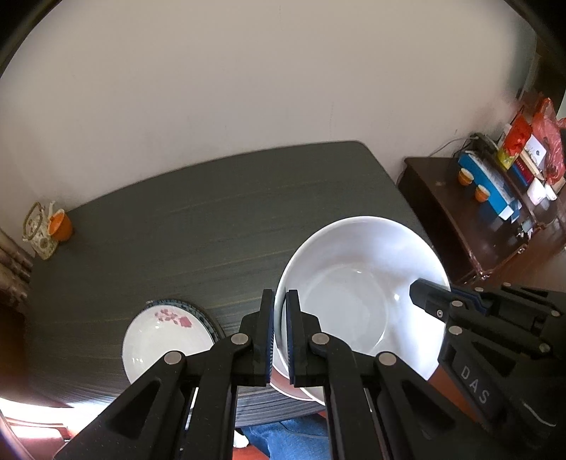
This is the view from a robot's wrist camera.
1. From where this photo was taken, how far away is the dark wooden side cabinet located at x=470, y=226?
49.8 cm.
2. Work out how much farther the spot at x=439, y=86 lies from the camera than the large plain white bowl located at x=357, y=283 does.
25.9 cm.
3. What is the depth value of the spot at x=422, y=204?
63.4 cm.
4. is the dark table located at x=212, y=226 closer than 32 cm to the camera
No.
